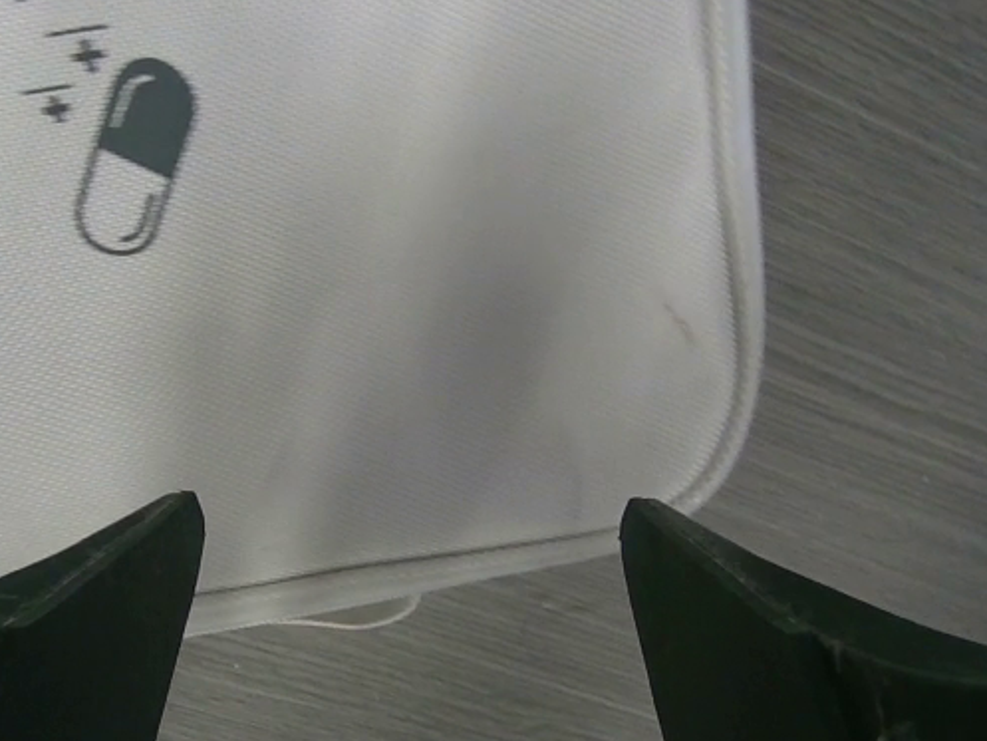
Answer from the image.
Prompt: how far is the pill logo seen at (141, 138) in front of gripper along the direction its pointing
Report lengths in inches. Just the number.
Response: 2.4

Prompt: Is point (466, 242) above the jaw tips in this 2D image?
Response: yep

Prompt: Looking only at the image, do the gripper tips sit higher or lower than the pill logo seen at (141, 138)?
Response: lower

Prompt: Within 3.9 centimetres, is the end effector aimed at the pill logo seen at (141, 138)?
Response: nope

